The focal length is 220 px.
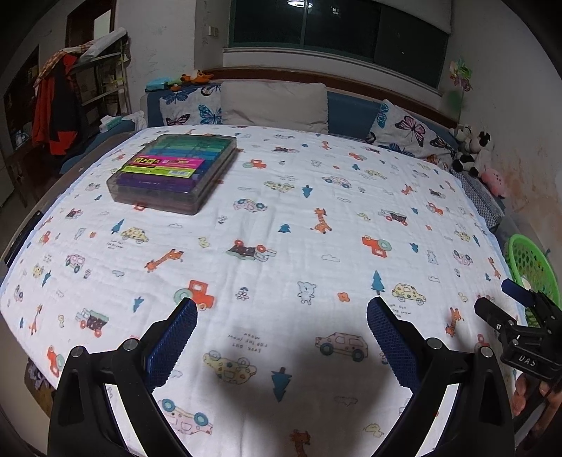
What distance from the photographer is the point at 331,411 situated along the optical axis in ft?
0.46

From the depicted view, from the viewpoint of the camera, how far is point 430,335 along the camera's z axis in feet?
0.61

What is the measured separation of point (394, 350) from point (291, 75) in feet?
5.28

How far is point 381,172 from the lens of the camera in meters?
0.43

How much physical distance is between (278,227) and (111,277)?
0.23m

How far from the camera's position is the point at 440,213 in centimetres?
35.2

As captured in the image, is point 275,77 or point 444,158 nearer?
point 444,158

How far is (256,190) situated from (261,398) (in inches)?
11.41

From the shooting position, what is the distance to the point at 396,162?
1.584 ft

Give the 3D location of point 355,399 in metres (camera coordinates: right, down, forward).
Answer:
(0.068, 0.144, 0.147)

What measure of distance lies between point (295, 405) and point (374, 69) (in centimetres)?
215.5

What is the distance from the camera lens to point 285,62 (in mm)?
1398

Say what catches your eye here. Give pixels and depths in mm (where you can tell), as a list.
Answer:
- printed sheet (281,217): 300 mm
- basket (527,264)

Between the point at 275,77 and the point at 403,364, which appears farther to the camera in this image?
the point at 275,77

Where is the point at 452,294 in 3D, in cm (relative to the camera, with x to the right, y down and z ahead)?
(24.1, 7.6, 22.6)

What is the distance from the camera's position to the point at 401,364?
67mm

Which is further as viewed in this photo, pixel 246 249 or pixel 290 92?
pixel 290 92

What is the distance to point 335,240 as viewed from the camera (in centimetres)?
27.6
